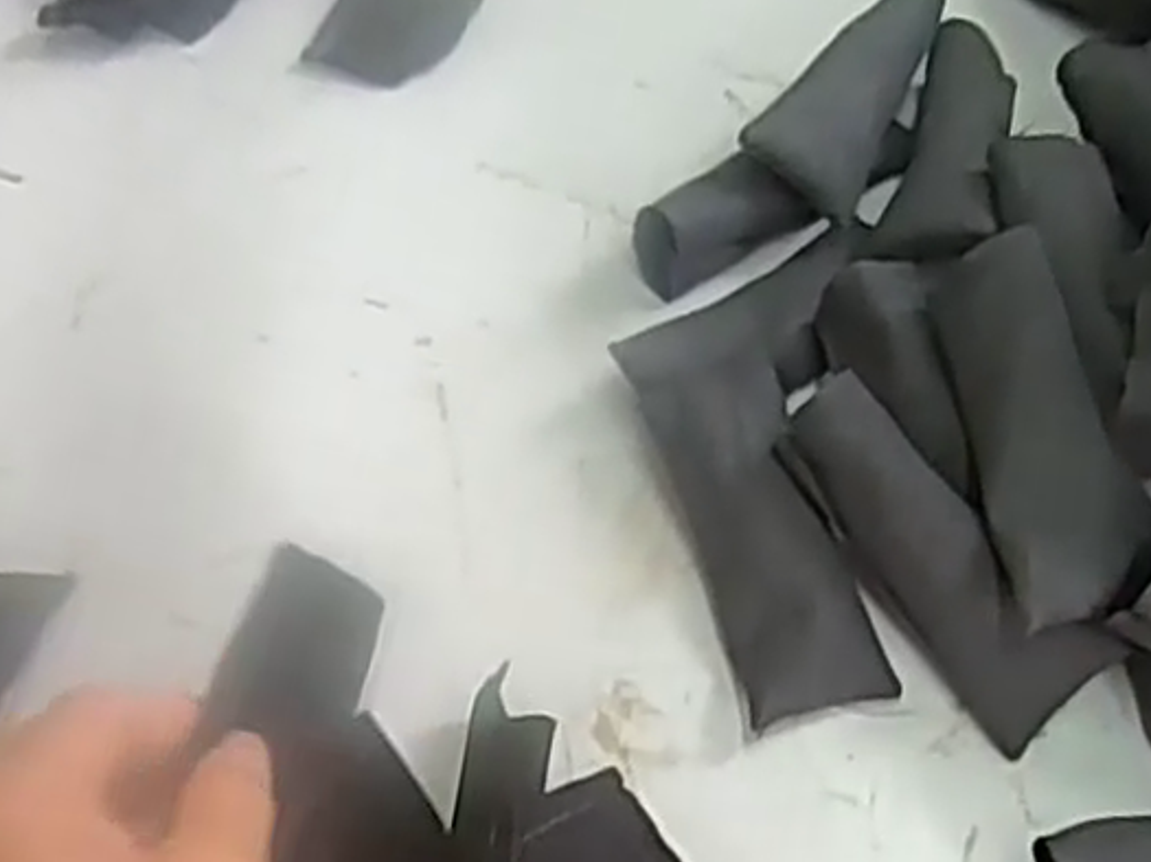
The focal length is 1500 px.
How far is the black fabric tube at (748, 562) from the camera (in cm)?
42.3
